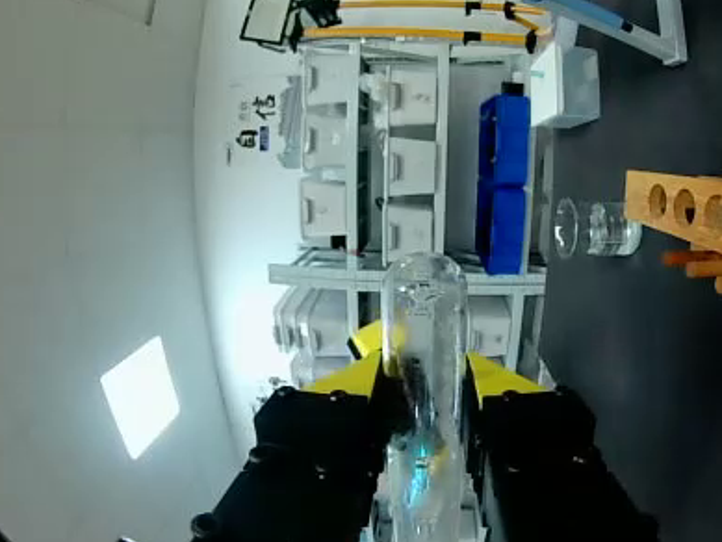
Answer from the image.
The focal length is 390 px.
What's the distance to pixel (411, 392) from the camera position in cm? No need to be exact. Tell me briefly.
Relative to the camera, pixel (411, 392) sits at a depth of 12 centimetres.
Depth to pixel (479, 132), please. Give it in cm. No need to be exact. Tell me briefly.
Looking through the camera, pixel (479, 132) is about 210 centimetres away.
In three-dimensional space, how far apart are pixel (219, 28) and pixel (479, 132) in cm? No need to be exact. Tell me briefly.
The segment joining pixel (219, 28) and pixel (479, 132) has a length of 194 centimetres.
